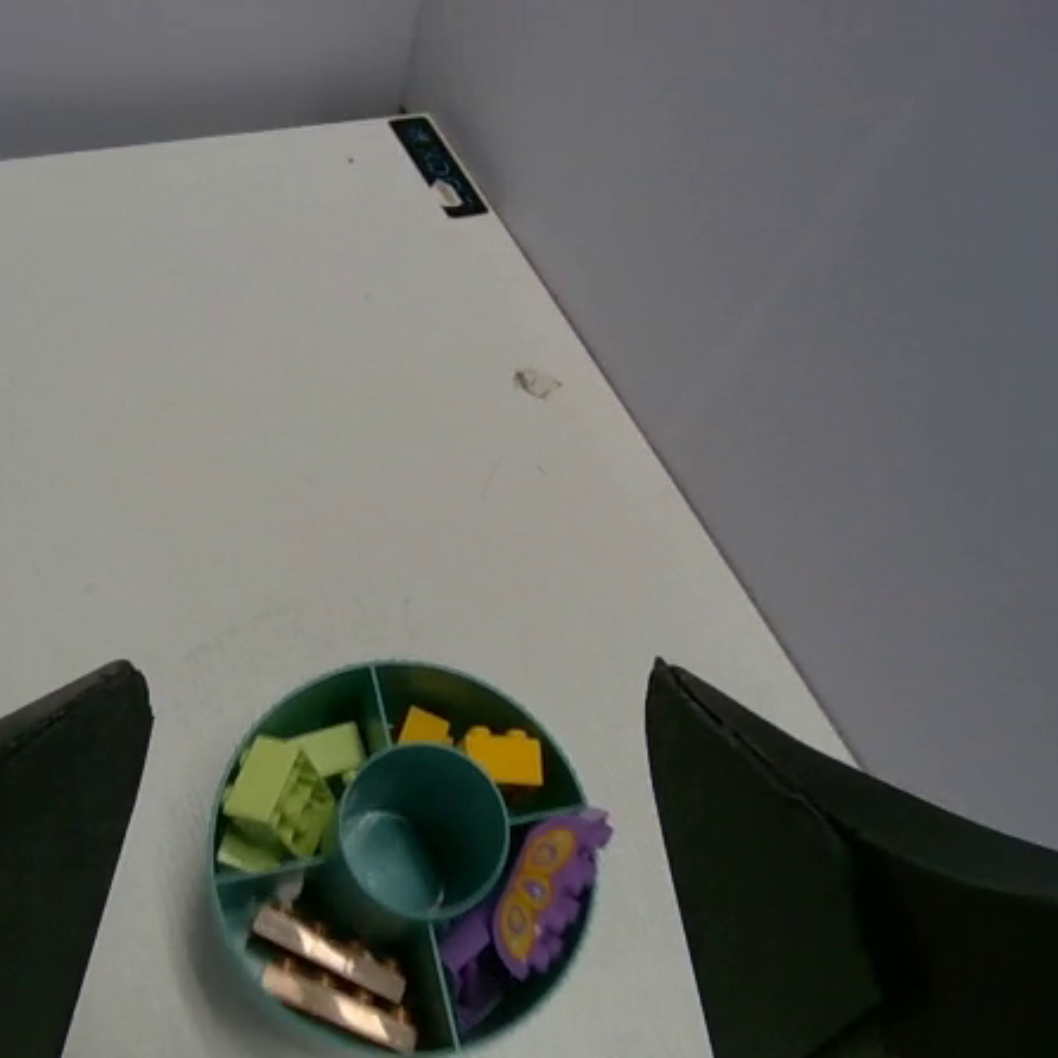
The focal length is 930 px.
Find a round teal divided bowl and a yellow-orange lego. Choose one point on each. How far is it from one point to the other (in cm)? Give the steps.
Round teal divided bowl: pixel (416, 843), depth ~ 41.1 cm
Yellow-orange lego: pixel (511, 757), depth ~ 37.6 cm
Gap in the image plane ~ 5.9 cm
Depth gap = 41.1 - 37.6 = 3.5 cm
Straight-line distance = sqrt(gap in the image plane**2 + depth gap**2) = sqrt(5.9**2 + 3.5**2) = 6.9 cm
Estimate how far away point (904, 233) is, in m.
0.41
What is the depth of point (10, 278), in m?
0.55
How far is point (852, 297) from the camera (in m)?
0.45
